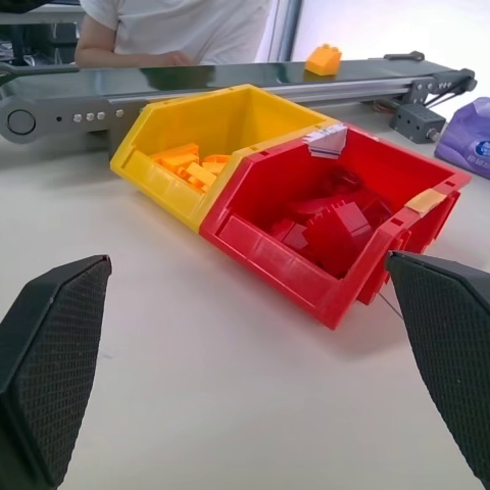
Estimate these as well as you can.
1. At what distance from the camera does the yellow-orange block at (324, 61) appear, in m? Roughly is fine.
Estimated at 0.55 meters.
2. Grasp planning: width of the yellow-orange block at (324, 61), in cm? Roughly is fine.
Maybe 4 centimeters.
